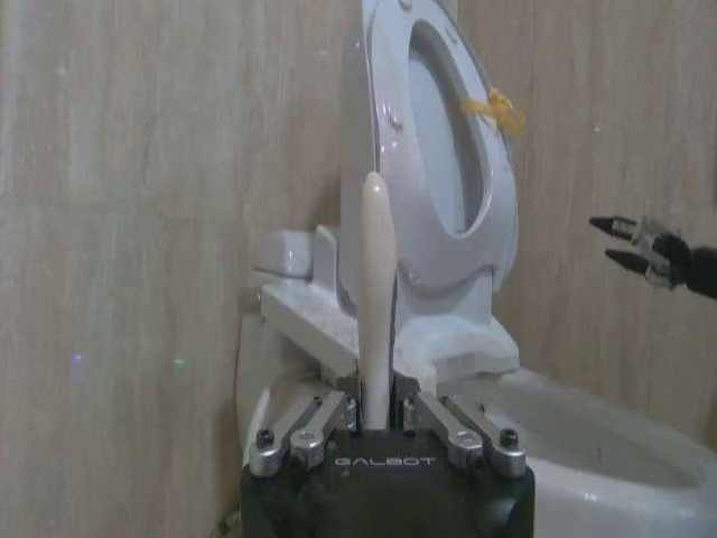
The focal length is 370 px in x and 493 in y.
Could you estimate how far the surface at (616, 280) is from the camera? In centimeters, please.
Approx. 82.5 cm
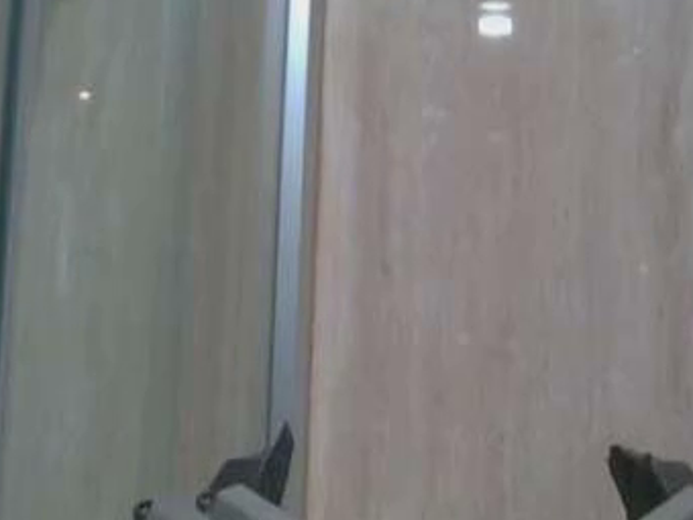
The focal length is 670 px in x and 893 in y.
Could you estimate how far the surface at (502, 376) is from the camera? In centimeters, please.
Approx. 59.2 cm
